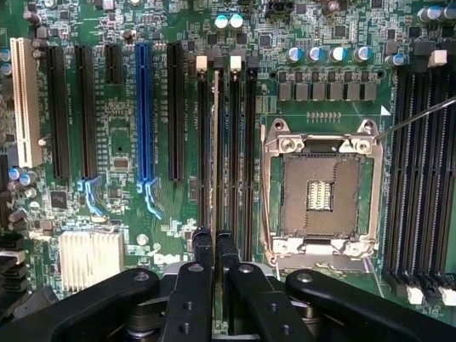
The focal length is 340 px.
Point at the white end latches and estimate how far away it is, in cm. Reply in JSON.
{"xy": [202, 62], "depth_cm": 20.1}
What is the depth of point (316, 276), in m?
0.102
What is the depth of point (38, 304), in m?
0.197
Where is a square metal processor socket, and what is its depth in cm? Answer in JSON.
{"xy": [322, 189], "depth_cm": 22.0}
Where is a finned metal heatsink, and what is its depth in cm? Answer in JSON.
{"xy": [90, 258], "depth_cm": 23.7}
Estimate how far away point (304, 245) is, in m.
0.224
